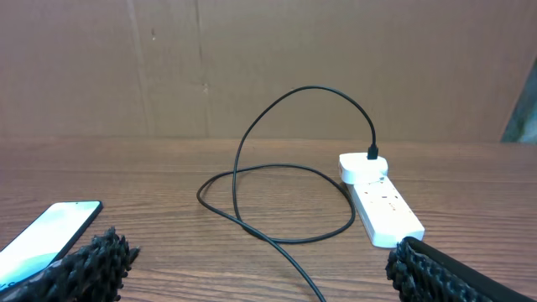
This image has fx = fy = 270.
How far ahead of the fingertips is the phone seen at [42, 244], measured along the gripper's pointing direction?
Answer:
It's 18.3 centimetres.
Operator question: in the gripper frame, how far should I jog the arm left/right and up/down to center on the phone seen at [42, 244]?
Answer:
Move the gripper 28.1 centimetres to the left and 17.7 centimetres down.
